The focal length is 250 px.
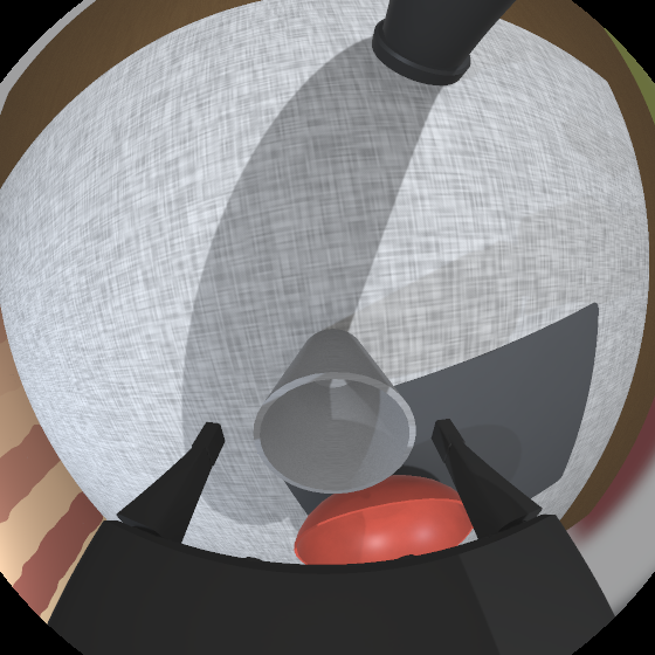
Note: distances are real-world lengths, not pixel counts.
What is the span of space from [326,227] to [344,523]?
32.5 cm

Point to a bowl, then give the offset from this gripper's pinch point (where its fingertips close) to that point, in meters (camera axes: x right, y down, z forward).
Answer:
[384, 523], offset (0.073, 0.204, 0.147)

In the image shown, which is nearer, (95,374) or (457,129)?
(457,129)

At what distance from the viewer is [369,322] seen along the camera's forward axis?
0.629 feet

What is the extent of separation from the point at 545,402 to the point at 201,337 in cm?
37.6

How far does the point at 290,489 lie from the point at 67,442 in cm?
44.7

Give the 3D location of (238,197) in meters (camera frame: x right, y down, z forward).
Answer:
(-0.068, -0.099, 0.167)

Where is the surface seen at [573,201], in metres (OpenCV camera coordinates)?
(0.261, -0.133, 0.154)

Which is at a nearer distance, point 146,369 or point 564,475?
point 146,369

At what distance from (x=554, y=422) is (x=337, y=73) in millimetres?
456

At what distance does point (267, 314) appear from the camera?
0.625 feet

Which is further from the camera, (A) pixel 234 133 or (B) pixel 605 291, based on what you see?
(B) pixel 605 291

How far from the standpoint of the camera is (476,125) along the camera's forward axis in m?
0.143

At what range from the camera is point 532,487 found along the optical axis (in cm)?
26.2

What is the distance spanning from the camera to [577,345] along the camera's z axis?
195 millimetres

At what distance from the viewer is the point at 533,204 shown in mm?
160

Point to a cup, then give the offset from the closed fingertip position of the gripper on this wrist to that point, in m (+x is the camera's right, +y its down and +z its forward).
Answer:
(333, 419), offset (0.004, 0.014, 0.059)

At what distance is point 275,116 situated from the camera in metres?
0.148

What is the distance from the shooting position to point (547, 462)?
247 millimetres
